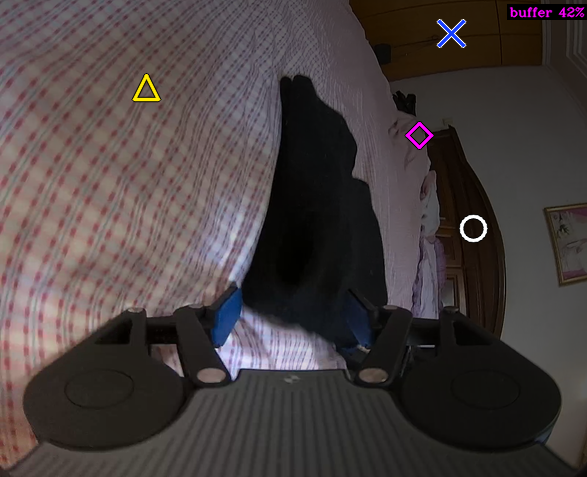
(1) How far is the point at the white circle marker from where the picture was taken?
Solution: 1.71 m.
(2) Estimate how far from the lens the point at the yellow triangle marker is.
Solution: 0.12 m.
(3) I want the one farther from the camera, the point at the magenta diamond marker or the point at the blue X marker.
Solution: The point at the blue X marker.
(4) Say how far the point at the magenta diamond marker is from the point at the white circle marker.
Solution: 0.80 m.
